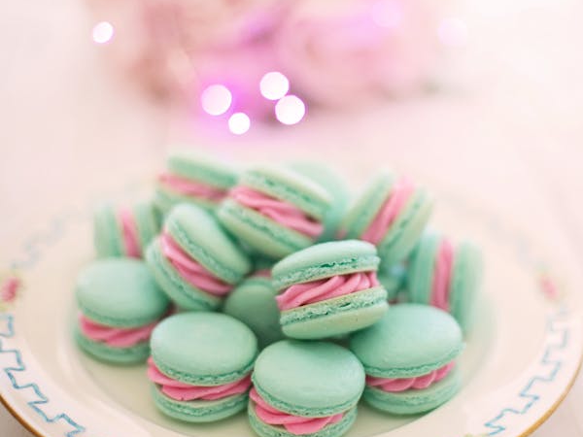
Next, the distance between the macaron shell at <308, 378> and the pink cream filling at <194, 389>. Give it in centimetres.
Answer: 4.5 cm.
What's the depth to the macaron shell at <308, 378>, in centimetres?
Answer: 43.3 cm.
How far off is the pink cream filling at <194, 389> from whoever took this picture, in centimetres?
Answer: 44.0 cm.
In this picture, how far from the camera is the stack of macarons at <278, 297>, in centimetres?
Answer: 44.7 cm.
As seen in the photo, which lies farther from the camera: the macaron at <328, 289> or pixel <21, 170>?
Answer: Pixel <21, 170>.
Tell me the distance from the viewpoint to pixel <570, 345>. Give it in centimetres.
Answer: 47.2 cm.
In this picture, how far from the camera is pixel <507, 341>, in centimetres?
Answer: 48.3 cm.
